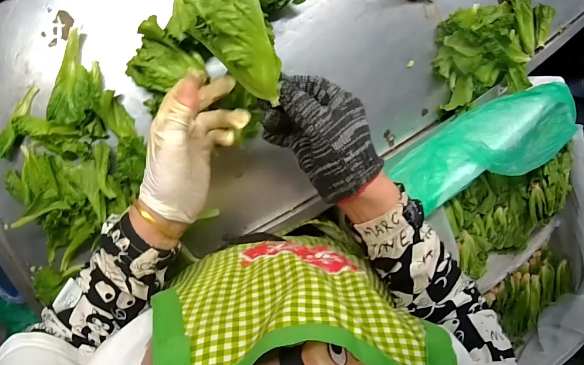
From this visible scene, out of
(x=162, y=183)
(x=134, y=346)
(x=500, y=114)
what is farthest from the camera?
(x=500, y=114)

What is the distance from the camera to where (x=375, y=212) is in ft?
1.05

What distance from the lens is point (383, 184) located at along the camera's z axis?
0.32 m

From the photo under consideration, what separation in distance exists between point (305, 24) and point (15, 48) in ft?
1.33

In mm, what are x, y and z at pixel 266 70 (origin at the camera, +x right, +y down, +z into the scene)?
(-20, -98, 302)

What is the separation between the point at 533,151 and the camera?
44.2 centimetres

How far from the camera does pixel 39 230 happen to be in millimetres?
403

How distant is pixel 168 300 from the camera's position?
0.27 m

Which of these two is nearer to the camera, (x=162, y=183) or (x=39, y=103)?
(x=162, y=183)

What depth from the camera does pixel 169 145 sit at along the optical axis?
278 millimetres

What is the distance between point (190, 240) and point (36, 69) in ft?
1.05

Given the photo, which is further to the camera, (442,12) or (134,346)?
(442,12)

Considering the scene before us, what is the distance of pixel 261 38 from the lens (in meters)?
0.29

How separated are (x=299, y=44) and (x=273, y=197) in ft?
0.68

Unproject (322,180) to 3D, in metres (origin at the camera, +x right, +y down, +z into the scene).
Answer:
(0.028, -0.001, 0.327)

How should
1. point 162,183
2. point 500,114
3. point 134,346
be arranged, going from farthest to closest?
point 500,114
point 162,183
point 134,346

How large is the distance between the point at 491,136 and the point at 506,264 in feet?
0.90

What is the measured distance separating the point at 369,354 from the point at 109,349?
0.19 m

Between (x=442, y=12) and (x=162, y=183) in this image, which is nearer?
(x=162, y=183)

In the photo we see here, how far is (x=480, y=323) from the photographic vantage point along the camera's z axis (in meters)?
0.30

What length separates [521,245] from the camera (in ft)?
1.77

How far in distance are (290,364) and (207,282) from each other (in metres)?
0.11

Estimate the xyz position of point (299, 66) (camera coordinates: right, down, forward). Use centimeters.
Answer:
(1.3, -15.1, 45.6)
